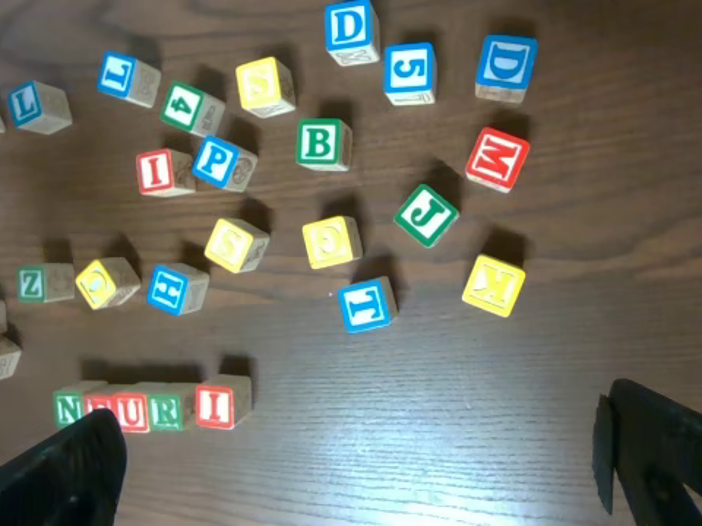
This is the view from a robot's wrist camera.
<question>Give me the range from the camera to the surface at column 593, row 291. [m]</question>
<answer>0.300 m</answer>
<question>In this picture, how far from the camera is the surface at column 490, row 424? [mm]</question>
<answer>322 mm</answer>
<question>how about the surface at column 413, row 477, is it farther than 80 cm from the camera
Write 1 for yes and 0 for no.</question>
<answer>0</answer>
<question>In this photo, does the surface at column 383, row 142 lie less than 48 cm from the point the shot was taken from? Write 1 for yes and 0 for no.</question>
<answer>1</answer>
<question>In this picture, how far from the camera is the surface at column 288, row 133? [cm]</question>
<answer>35.0 cm</answer>
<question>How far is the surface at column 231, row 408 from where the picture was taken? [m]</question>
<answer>0.342 m</answer>
